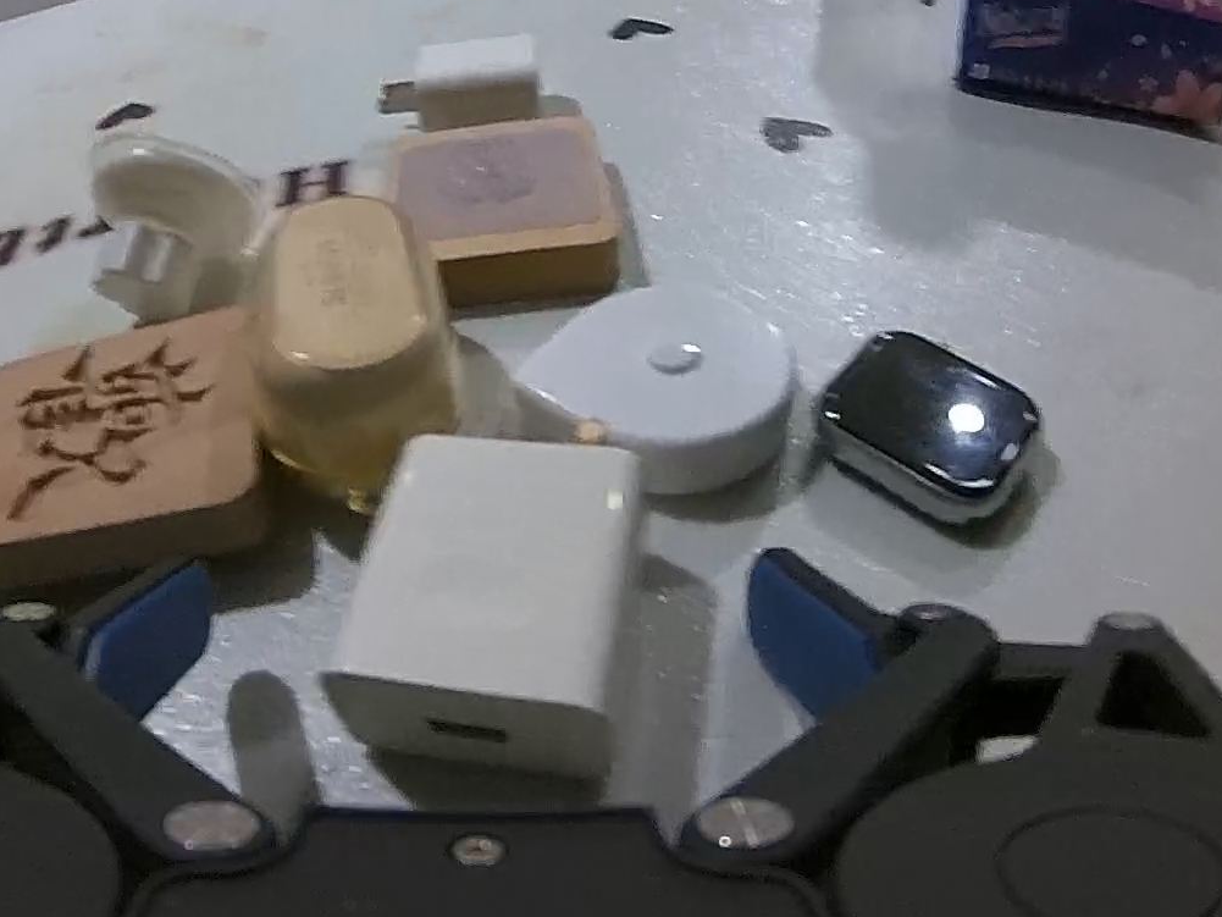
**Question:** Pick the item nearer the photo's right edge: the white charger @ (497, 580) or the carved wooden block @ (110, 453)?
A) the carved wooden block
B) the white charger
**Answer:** B)

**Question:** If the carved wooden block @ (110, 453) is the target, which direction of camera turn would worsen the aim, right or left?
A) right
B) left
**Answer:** A)

